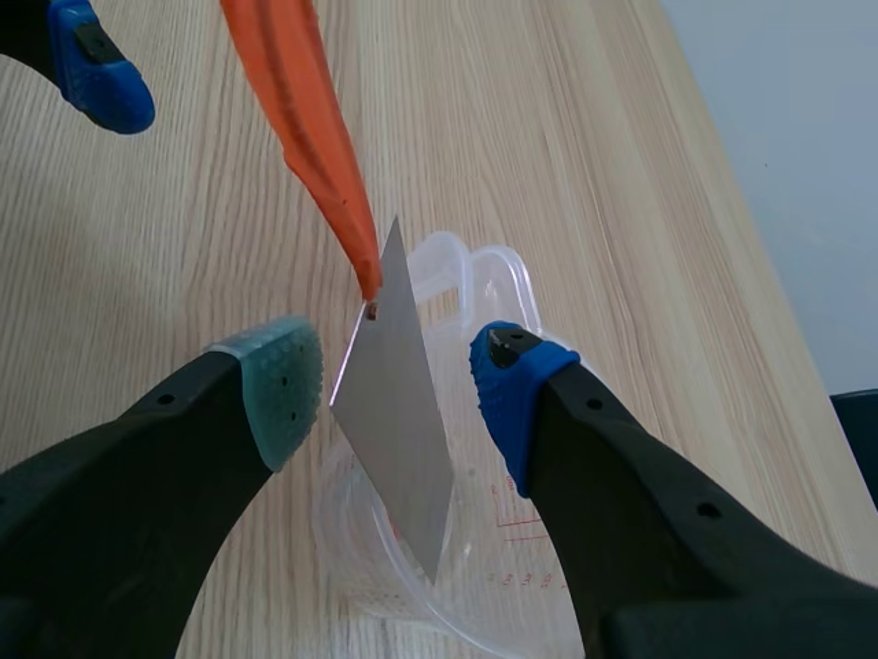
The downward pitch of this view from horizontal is 52°.
